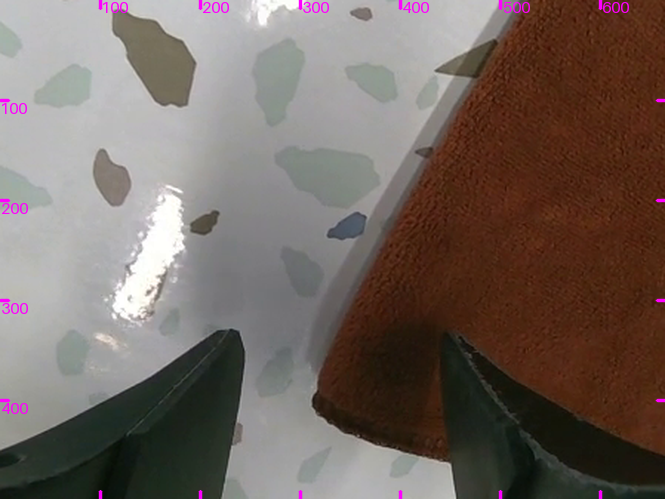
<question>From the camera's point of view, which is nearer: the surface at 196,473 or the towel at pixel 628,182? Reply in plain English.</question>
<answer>The surface at 196,473 is closest.</answer>
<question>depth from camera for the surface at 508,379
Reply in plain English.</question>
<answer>Roughly 105 mm from the viewpoint.</answer>
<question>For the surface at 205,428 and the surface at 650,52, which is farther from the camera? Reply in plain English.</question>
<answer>The surface at 650,52, it's more distant.</answer>
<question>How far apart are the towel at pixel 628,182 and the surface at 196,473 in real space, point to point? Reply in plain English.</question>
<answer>roughly 127 mm</answer>
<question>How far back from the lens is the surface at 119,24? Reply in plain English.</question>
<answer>Roughly 138 mm.</answer>
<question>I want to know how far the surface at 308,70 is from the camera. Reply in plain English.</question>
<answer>Around 144 mm.</answer>
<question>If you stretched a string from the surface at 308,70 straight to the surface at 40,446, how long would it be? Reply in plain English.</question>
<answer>Approximately 101 mm.</answer>
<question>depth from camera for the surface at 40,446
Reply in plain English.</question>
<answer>Its depth is about 80 mm.</answer>
